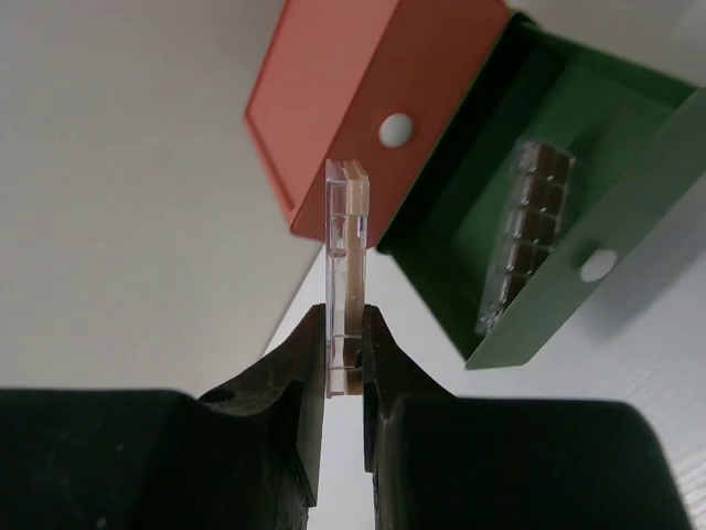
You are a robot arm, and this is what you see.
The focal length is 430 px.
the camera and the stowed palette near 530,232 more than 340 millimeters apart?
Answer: No.
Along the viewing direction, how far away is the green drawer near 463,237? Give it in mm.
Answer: 360 millimeters.
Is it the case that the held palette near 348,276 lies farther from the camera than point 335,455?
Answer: No.
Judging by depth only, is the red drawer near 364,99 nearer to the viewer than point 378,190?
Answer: Yes.
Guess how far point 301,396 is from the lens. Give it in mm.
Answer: 80 millimeters.
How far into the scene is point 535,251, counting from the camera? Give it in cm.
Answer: 27.6 centimeters.
